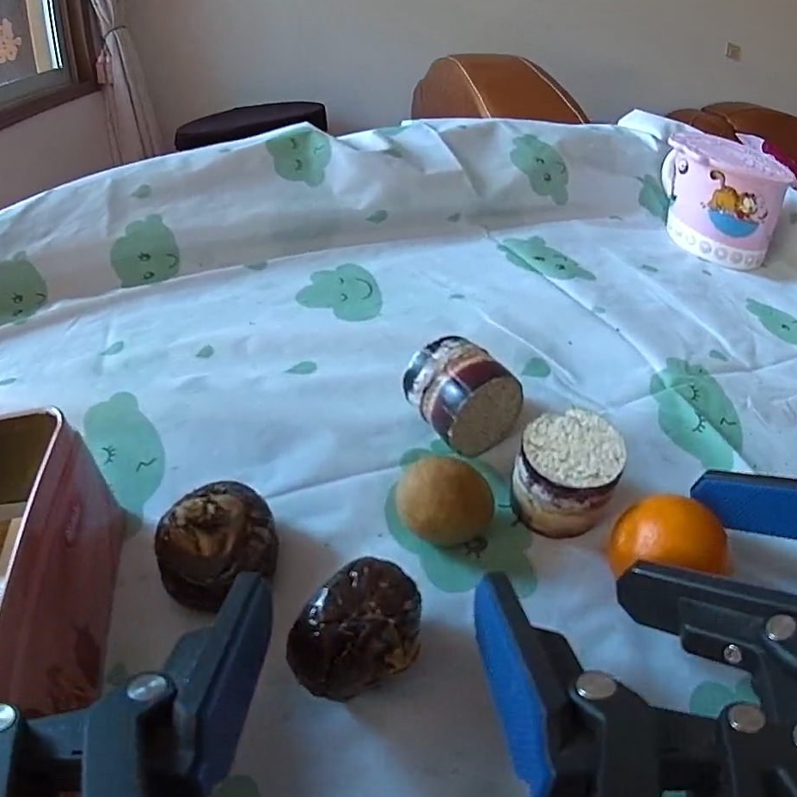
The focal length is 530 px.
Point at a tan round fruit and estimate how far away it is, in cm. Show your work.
Position in the image: (446, 503)
Opposite edges: (403, 473), (486, 528)
Size in the image = √((486 - 403)² + (528 - 473)²) = 100 px
Actual size ≈ 2.9 cm
Distance from the camera = focal length × actual size / size in the image = 530 × 2.9 / 100 = 15.4 cm
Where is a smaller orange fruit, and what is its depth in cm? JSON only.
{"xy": [671, 530], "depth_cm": 12.4}
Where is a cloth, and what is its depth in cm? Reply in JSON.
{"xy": [217, 313], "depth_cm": 26.0}
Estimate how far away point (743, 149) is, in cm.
28.4
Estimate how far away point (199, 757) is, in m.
0.06
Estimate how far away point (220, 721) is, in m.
0.07
